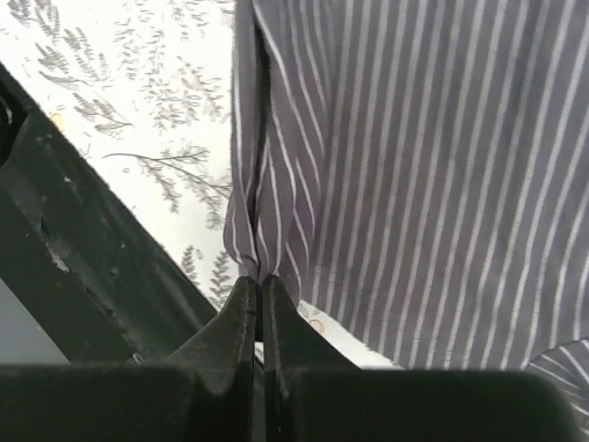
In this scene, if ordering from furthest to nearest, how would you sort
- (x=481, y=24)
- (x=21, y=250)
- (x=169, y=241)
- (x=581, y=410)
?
(x=21, y=250)
(x=169, y=241)
(x=581, y=410)
(x=481, y=24)

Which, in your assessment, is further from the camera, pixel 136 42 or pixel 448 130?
pixel 136 42

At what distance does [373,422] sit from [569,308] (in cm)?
16.7

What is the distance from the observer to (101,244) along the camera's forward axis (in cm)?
25.3

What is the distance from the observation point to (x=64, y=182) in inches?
9.95

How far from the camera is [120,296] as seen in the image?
0.846ft

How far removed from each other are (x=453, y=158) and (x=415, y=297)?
0.193 feet

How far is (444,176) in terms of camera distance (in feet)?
0.563

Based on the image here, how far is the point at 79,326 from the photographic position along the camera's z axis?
10.85 inches

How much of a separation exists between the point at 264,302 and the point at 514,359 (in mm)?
119

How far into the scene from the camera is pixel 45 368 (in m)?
0.033

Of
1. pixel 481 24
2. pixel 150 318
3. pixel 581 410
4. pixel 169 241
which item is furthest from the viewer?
pixel 150 318

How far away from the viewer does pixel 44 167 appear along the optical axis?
256mm

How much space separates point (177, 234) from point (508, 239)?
0.492 feet

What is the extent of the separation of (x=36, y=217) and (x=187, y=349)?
22.9cm

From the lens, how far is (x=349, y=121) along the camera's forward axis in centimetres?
17.1

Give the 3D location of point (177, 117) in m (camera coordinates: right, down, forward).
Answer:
(-0.055, -0.049, 0.213)

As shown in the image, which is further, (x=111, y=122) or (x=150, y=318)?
(x=150, y=318)

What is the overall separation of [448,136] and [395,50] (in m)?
0.035

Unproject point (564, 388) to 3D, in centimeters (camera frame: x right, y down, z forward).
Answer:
(10.2, 6.3, 17.6)

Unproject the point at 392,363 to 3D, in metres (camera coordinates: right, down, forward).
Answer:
(0.044, 0.064, 0.206)

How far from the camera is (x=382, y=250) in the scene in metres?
0.186

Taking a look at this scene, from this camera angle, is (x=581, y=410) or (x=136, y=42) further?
(x=136, y=42)
